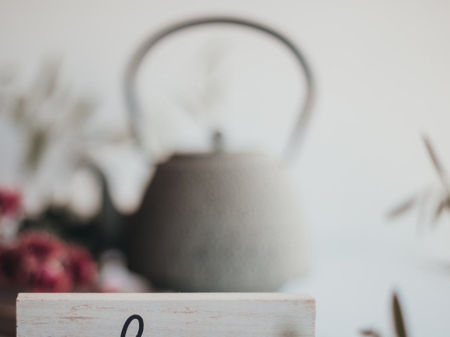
For the point at <23, 327> and the red dried flower cluster, which is farther from the camera?
red dried flower cluster
Tell me if the teapot arched handle is beyond 570 millimetres from the camera. Answer yes or no.
No.
Measure the straight-line distance from the point at <23, 327> to the teapot arched handle located at <228, 20>. Use mm. Leave out the unit.
277
